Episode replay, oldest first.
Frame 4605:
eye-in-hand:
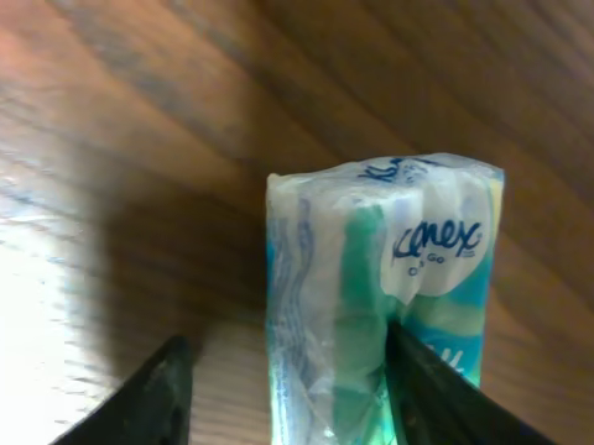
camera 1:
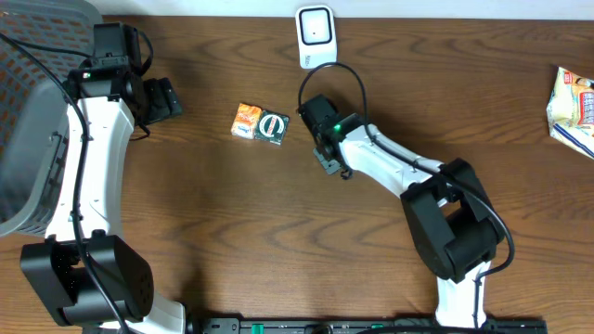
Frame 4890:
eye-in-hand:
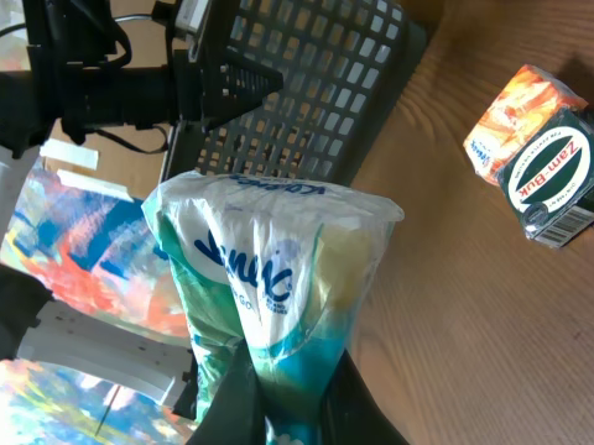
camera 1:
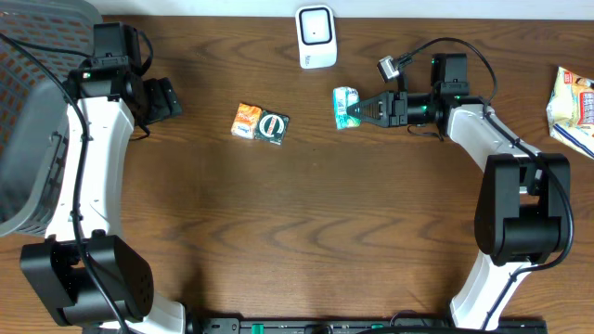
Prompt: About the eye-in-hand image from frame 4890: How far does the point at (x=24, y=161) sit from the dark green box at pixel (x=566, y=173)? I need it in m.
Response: Around 0.454 metres.

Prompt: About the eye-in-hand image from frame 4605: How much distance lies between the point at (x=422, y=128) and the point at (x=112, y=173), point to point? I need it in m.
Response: Around 0.078 metres.

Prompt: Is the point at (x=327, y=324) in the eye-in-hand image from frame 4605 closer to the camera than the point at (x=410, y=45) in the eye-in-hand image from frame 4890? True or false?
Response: True.

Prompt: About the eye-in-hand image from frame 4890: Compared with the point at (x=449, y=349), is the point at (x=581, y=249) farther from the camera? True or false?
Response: False.

